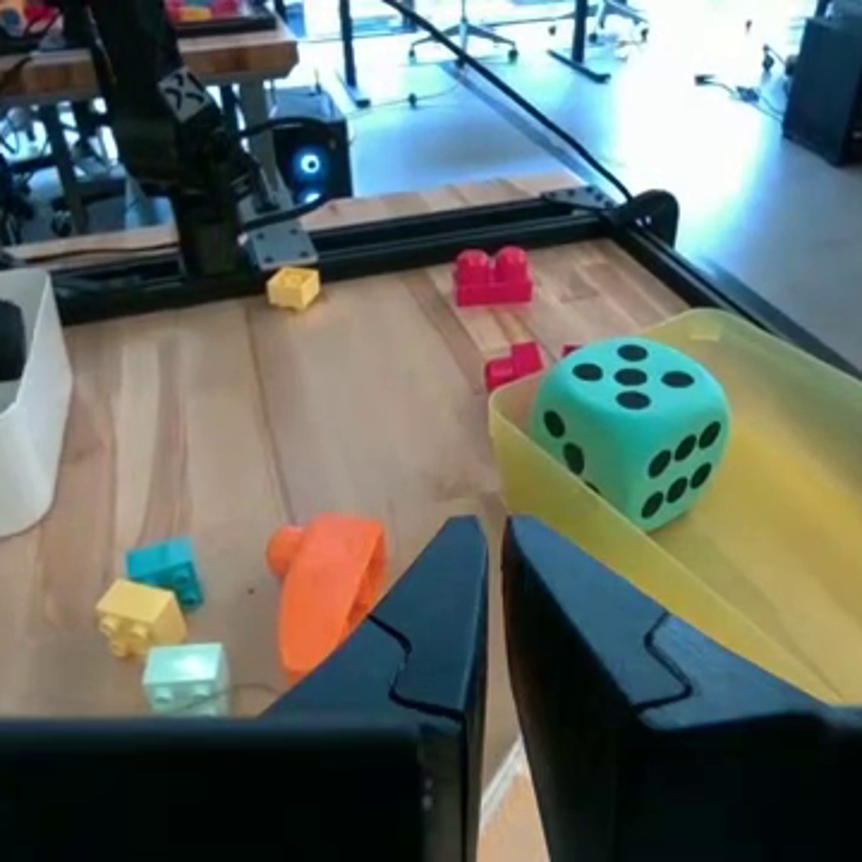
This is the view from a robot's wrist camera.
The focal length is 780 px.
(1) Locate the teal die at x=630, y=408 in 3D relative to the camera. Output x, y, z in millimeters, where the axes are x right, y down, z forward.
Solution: 99, -9, 389
